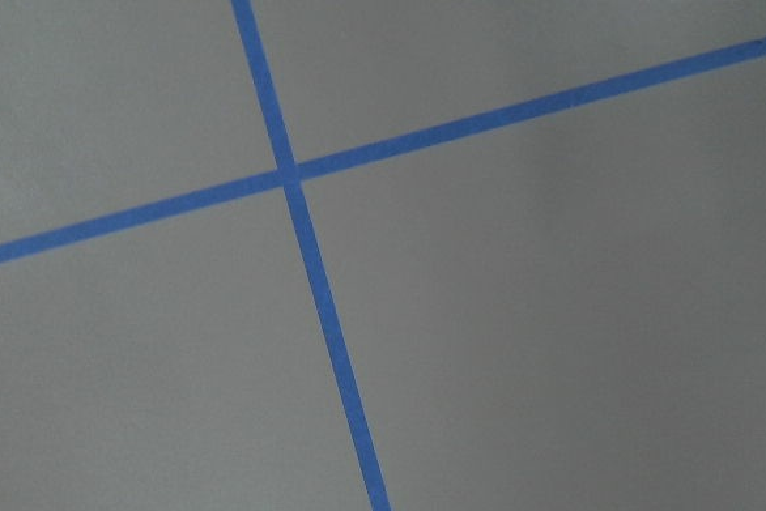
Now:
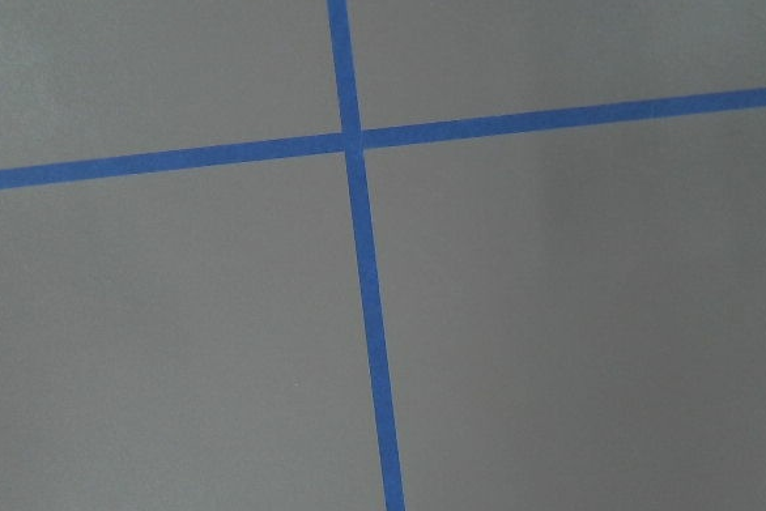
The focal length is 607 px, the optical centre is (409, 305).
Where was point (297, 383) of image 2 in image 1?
[271, 412]
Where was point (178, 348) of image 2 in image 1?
[154, 395]
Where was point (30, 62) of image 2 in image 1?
out of view
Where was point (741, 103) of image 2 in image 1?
[656, 80]
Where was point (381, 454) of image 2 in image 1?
[361, 468]
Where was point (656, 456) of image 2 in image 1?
[628, 432]
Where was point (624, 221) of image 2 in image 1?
[560, 210]
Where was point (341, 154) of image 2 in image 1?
[280, 190]
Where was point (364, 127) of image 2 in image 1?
[298, 161]
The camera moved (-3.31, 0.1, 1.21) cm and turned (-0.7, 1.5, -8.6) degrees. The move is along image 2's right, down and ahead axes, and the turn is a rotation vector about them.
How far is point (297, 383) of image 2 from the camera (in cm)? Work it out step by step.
Same point in image 1: (271, 412)
Lens distortion: small
With the camera's turn undone = (271, 412) rotated by (0.7, -1.5, 8.6) degrees = (241, 382)
Disparity in x = 241 - 297 = -56 px
Pixels from centre = 241 - 409 = -168 px
Depth = (focal length × move right - pixels from centre × move ahead) / disparity = (607 × (-3.31) - (-168) × 1.21) / (-56) = (-2009.17 - (-203.28)) / (-56) = -1805.89 / (-56) = 32.2 cm
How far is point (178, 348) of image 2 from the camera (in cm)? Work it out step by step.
Same point in image 1: (154, 395)
Lens distortion: small
With the camera's turn undone = (154, 395) rotated by (0.7, -1.5, 8.6) degrees = (125, 348)
Disparity in x = 125 - 178 = -53 px
Pixels from centre = 125 - 409 = -284 px
Depth = (focal length × move right - pixels from centre × move ahead) / disparity = (607 × (-3.31) - (-284) × 1.21) / (-53) = (-2009.17 - (-343.64)) / (-53) = -1665.53 / (-53) = 31.4 cm
